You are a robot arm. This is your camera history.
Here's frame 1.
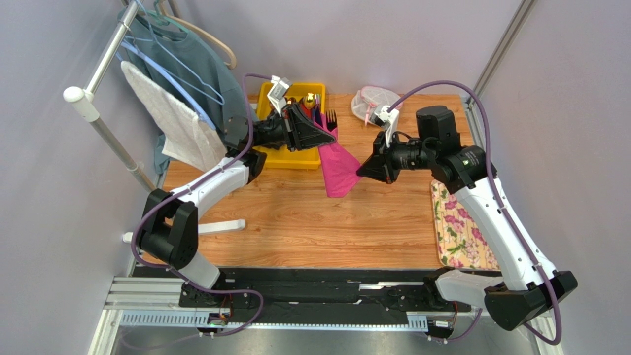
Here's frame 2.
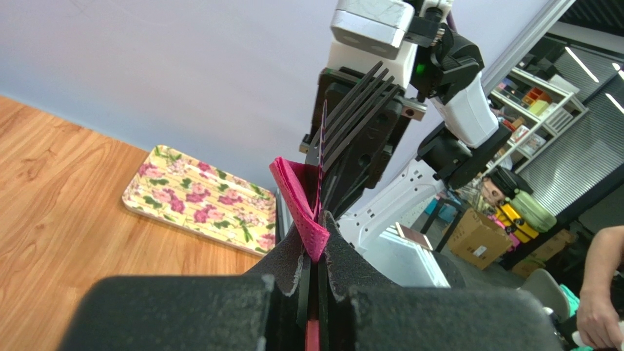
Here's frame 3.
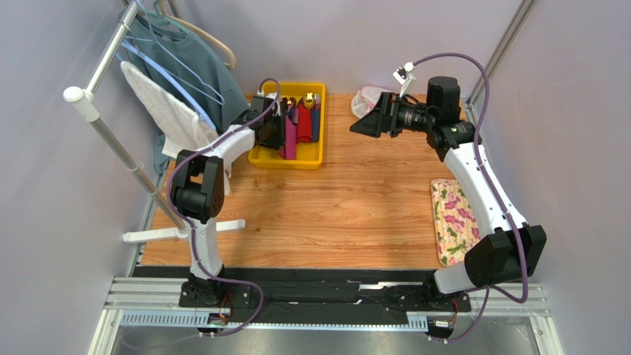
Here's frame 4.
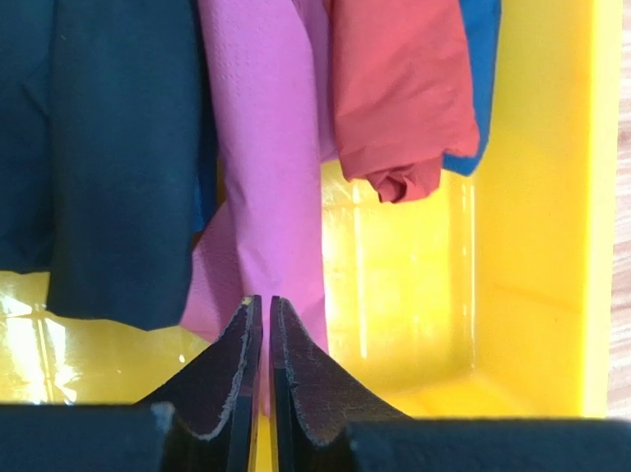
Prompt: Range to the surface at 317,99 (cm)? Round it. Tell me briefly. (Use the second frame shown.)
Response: 24 centimeters from the camera.

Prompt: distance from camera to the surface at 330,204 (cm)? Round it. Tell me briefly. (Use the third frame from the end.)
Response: 24 centimeters from the camera.

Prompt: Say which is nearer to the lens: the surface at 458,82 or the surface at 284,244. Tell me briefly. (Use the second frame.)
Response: The surface at 284,244, it seems.

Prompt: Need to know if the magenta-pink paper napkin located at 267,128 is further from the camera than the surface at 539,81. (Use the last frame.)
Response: No

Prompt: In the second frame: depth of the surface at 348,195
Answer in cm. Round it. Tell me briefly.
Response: It's roughly 26 centimeters from the lens.

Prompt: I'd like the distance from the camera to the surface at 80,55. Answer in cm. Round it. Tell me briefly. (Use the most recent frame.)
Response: It's about 16 centimeters away.

